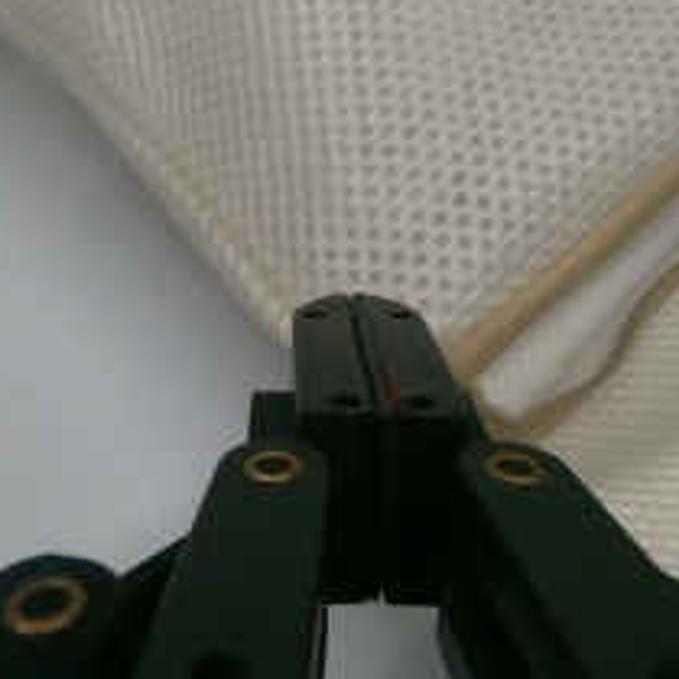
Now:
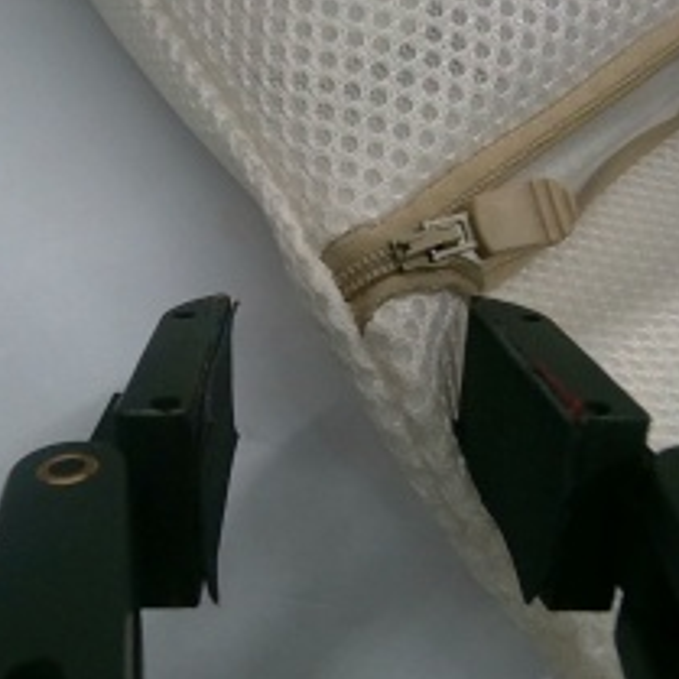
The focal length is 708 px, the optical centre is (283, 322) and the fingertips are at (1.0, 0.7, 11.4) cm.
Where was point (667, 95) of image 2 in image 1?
out of view
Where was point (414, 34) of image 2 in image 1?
[442, 203]
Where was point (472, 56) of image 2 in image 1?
[495, 214]
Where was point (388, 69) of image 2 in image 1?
[424, 236]
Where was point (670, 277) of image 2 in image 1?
out of view
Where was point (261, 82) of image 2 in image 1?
[298, 258]
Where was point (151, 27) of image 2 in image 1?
[197, 222]
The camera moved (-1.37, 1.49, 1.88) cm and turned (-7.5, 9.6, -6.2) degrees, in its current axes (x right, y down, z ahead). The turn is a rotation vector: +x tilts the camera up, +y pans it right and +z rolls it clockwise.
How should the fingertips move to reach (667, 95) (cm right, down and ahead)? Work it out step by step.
Same point in image 1: out of view, so can't triangulate
Depth by eye ≈ 17.1 cm
Right of the camera = (x - centre x) * depth / focal length = (667 - 283) * 17.1 / 708 = 9.3 cm
Down from the camera = (y - centre y) * depth / focal length = (95 - 322) * 17.1 / 708 = -5.5 cm
From the fingertips = (right, down, depth) - fingertips = (9.3, -5.5, 17.1) - (1.0, 0.7, 11.4) = (8.3, -6.2, 5.7) cm
Is that point where the fingertips would close? no
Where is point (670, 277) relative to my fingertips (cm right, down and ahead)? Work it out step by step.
Same point in image 1: out of view, so can't triangulate
Depth by eye ≈ 15.1 cm
Right of the camera = (x - centre x) * depth / focal length = (670 - 283) * 15.1 / 708 = 8.3 cm
Down from the camera = (y - centre y) * depth / focal length = (277 - 322) * 15.1 / 708 = -1.0 cm
From the fingertips = (right, down, depth) - fingertips = (8.3, -1.0, 15.1) - (1.0, 0.7, 11.4) = (7.3, -1.7, 3.7) cm
Is that point where the fingertips would close? no
